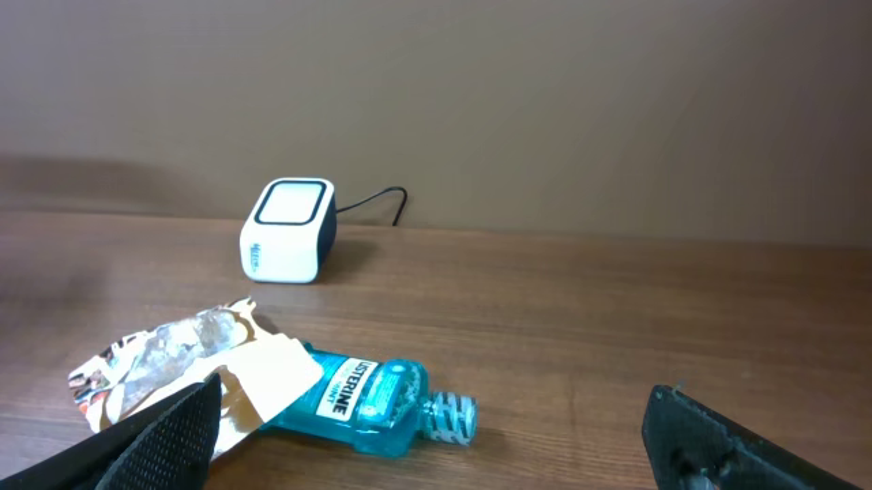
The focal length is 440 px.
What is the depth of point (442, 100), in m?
0.557
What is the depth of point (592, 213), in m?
0.598
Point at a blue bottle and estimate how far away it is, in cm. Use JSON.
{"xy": [371, 407], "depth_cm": 27.6}
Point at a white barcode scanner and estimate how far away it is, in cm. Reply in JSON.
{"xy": [289, 230], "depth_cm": 48.4}
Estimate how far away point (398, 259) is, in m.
0.549
